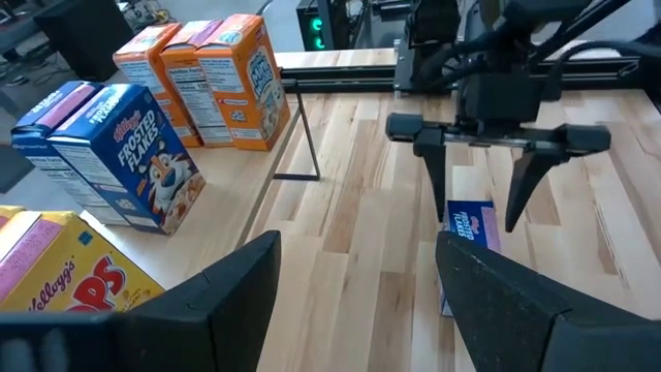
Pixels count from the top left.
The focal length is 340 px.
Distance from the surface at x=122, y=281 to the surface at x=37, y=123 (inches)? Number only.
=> 5.8
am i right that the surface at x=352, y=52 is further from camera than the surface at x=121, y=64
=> yes
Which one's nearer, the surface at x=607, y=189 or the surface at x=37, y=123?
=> surface at x=37, y=123
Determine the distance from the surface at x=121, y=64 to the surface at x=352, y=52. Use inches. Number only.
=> 23.0
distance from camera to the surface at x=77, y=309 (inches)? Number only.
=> 7.3
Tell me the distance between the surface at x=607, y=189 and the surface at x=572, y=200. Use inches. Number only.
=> 2.1
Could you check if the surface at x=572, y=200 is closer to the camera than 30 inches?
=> yes
